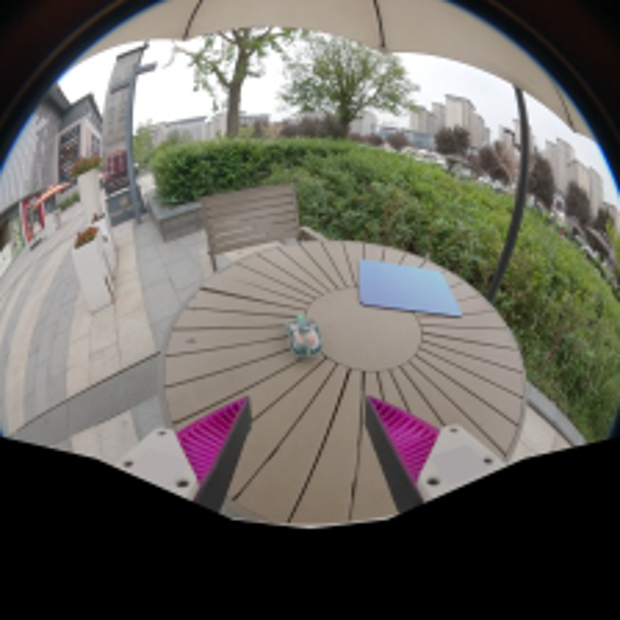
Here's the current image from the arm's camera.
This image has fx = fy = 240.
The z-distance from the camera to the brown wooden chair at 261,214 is 1117 mm.
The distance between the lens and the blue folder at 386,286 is 583 mm.
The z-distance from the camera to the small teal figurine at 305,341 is 413 mm.
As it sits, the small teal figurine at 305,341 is 21 mm tall.
